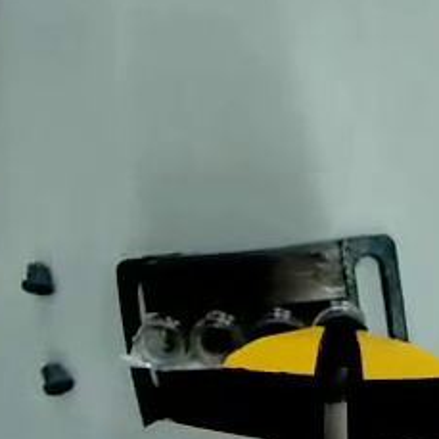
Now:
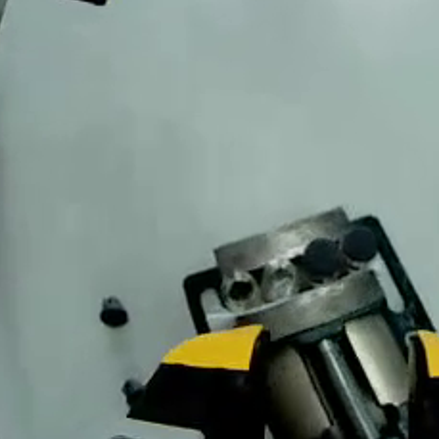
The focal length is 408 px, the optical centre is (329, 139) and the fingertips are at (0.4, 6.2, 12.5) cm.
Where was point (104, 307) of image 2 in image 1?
[28, 273]
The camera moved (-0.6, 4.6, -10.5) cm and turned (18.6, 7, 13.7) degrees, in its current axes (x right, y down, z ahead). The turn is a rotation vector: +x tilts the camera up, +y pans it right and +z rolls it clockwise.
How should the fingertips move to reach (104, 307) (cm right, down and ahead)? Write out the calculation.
Match in image 1: (28, 273)
Lens distortion: too large to triangulate
Estimated depth ≈ 20.7 cm
Right of the camera ≈ -13.8 cm
Down from the camera ≈ 10.3 cm
Offset = (right, down, depth) - fingertips = (-13.8, 10.3, 20.7) - (0.4, 6.2, 12.5) = (-14.2, 4.1, 8.2) cm
Is that point where the fingertips would close? no
